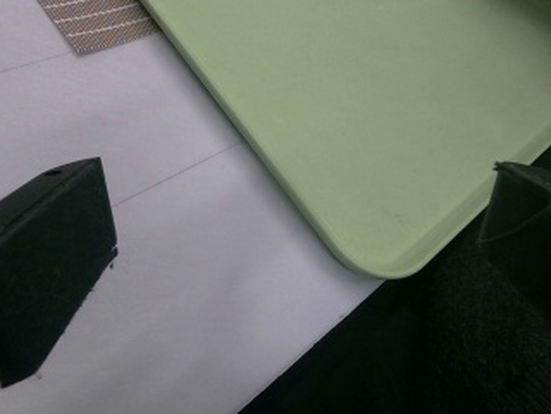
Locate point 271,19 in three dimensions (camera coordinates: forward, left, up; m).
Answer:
(0.253, 0.003, 0.127)

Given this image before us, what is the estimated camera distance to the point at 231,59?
229 millimetres

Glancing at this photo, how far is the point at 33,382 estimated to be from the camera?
138 mm

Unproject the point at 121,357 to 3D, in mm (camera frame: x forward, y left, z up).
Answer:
(150, 62, -61)

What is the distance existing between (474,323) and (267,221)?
0.481 ft

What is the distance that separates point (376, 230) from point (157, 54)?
0.162m

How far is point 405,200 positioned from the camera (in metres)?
0.222

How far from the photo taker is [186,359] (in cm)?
15.6

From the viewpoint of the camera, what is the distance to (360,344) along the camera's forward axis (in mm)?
216

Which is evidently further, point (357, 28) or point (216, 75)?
point (357, 28)

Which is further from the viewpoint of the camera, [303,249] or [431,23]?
[431,23]

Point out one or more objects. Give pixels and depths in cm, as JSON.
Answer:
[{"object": "green tray", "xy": [388, 104], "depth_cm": 25.1}]

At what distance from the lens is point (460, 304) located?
241 millimetres

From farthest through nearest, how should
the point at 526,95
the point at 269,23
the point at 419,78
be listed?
the point at 526,95
the point at 419,78
the point at 269,23

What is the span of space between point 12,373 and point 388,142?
221mm

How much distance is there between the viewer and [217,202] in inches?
7.49

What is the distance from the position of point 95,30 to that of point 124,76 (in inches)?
1.42

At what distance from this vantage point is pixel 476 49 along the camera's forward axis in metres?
0.307
